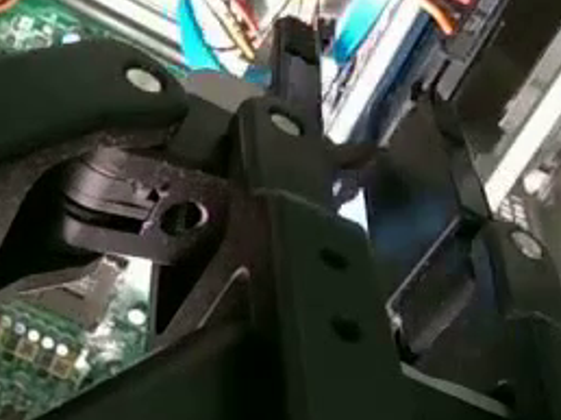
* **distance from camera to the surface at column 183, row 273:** 115 mm
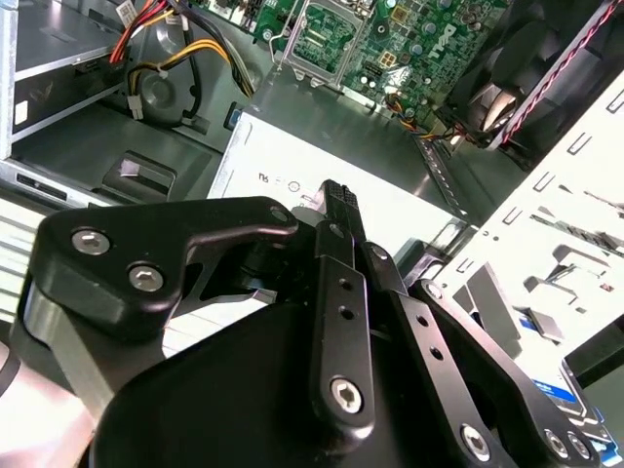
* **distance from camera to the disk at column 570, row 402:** 358 mm
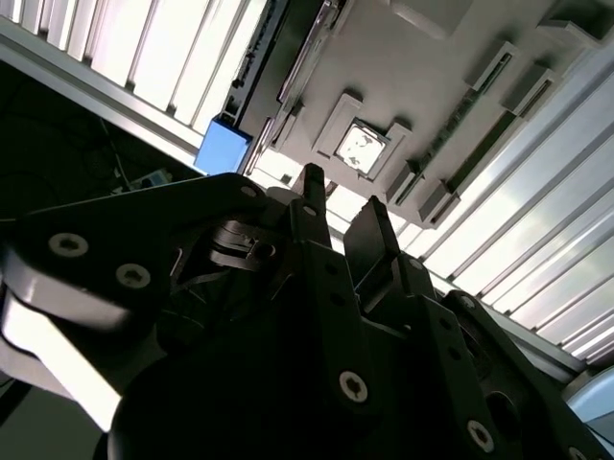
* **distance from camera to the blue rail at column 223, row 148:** 180 mm
